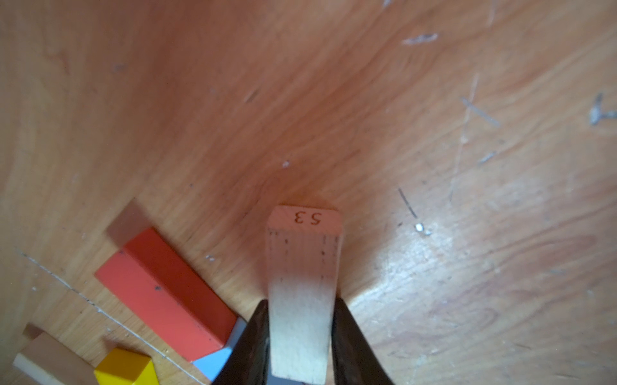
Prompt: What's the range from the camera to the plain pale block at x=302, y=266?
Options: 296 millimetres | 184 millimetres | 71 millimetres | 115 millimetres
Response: 71 millimetres

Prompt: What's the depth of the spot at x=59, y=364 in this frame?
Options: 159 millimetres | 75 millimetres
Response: 159 millimetres

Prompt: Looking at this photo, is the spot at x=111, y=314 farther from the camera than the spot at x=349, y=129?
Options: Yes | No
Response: Yes

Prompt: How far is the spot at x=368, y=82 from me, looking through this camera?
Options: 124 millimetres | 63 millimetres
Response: 63 millimetres

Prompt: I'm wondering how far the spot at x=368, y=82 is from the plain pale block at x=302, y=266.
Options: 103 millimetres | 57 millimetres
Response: 57 millimetres

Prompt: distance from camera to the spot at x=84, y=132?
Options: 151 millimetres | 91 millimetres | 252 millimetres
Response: 91 millimetres

